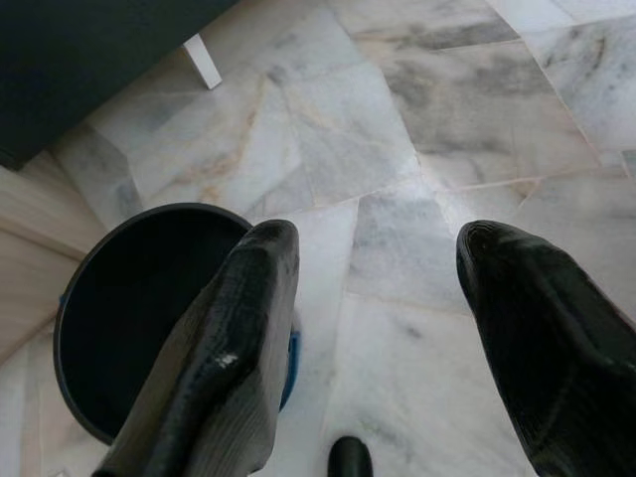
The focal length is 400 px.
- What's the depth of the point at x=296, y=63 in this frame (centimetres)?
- 89.6 centimetres.
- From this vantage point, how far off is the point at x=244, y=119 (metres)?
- 0.866 metres.
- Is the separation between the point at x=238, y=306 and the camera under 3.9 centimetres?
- No.
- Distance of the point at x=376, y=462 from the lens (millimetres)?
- 622 millimetres.
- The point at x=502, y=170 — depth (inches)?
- 30.1 inches.
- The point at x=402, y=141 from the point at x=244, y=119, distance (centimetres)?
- 33.7 centimetres.
